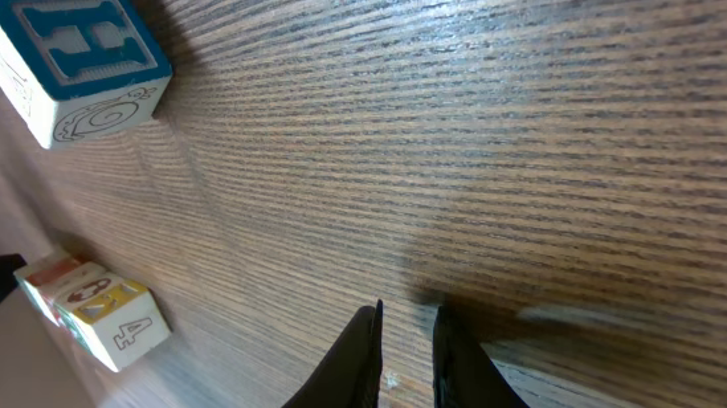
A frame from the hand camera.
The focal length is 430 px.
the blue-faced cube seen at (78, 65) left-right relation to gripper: left
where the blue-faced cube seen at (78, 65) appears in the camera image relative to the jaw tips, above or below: above
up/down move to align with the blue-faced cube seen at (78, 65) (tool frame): up 51 millimetres
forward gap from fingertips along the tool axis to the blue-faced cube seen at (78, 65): 32 millimetres
